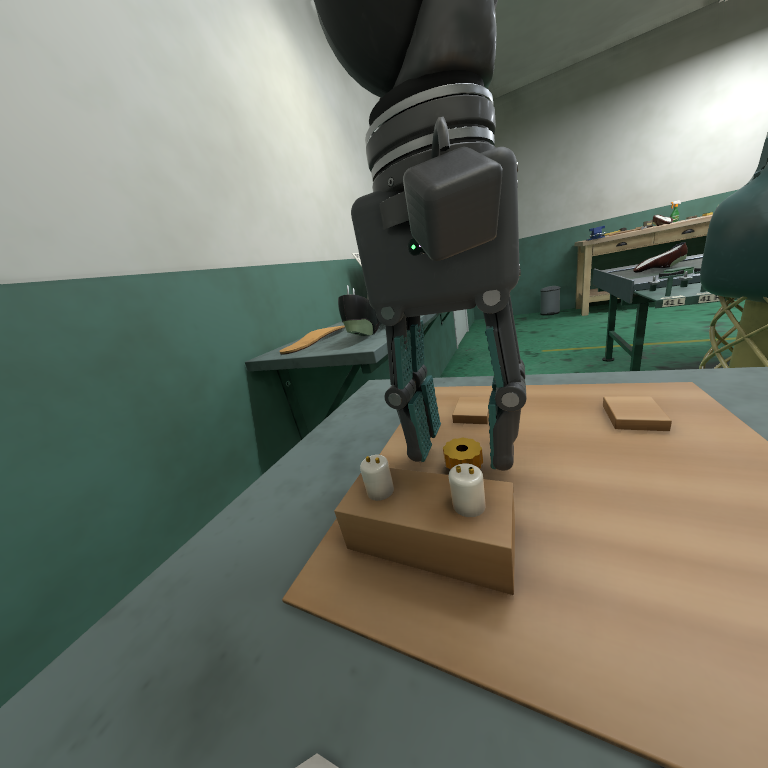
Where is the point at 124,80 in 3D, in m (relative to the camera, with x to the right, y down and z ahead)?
(-0.530, -0.620, 0.576)

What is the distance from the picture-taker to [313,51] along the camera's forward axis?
3.677 ft

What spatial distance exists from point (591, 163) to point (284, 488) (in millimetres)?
5091

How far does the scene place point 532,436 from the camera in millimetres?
230

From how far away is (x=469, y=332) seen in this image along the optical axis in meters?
4.083

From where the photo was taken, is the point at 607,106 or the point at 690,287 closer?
the point at 690,287

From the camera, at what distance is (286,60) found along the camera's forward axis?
0.987 meters

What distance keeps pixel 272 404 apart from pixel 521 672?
88.8 centimetres

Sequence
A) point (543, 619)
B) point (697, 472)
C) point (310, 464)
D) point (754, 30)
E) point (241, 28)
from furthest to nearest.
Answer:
point (754, 30), point (241, 28), point (310, 464), point (697, 472), point (543, 619)

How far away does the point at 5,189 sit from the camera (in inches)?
17.29

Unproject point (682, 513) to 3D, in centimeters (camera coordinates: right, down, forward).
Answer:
(15.6, 6.7, 14.7)

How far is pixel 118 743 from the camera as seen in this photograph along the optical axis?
11.0 centimetres

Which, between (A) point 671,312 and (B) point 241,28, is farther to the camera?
(A) point 671,312

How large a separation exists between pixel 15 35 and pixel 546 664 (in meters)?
0.991

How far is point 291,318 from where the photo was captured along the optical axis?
3.202 ft

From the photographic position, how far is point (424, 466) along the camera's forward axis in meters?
0.222

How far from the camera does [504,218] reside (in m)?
0.122

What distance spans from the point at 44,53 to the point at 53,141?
0.472ft

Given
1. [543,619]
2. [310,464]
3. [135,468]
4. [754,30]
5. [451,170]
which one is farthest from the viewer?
[754,30]

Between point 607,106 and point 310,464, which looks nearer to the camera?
point 310,464

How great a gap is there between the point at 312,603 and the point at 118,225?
77.6 cm

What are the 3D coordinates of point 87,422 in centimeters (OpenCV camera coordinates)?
(-54.0, 7.0, 51.4)

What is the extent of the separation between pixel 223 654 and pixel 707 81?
18.129 feet
